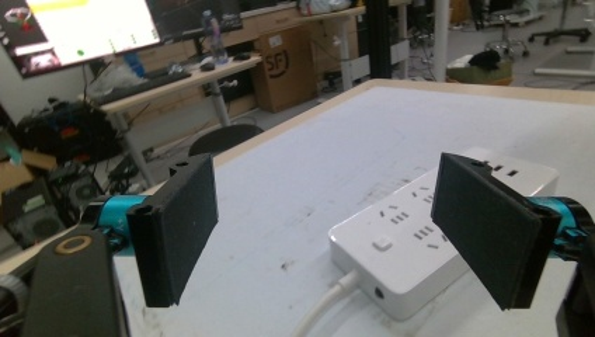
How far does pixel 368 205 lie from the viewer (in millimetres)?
332

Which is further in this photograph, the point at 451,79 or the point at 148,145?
the point at 451,79

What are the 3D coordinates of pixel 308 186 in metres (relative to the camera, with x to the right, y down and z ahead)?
(0.015, 0.024, 0.386)

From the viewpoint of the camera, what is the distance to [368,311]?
0.736 ft

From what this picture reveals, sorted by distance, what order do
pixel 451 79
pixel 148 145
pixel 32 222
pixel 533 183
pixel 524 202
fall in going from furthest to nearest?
pixel 451 79 → pixel 148 145 → pixel 32 222 → pixel 533 183 → pixel 524 202

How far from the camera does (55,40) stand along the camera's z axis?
130.8cm

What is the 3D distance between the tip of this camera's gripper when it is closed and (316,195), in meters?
0.254

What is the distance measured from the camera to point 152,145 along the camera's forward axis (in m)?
1.783

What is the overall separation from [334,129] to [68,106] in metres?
2.532

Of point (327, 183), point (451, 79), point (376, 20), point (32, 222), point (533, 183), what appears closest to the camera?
point (533, 183)

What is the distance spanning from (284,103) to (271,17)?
0.810 m

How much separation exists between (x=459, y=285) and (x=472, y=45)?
416.2cm

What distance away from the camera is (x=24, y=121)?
2153 millimetres

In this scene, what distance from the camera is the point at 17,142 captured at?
222.6 centimetres

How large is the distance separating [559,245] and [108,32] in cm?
177.5

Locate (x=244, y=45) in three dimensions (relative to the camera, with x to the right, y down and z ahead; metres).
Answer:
(-0.461, -1.085, 2.710)

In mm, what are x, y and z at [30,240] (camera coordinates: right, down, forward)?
(-1081, 299, 1224)

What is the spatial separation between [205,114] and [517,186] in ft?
6.175

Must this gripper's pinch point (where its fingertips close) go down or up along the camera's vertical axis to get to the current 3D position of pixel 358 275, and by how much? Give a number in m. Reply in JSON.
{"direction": "down", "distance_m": 0.077}

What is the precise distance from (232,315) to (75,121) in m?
2.637

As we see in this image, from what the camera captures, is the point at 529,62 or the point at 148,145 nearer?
the point at 148,145

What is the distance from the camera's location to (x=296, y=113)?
271.5 cm

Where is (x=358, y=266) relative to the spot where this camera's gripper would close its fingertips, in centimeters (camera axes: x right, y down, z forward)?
(3.6, 6.8, 11.7)

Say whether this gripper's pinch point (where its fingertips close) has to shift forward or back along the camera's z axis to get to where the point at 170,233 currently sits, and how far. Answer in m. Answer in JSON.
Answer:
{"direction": "back", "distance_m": 0.043}

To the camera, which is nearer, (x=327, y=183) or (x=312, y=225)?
(x=312, y=225)

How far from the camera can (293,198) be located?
36.7 cm

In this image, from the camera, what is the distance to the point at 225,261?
295mm
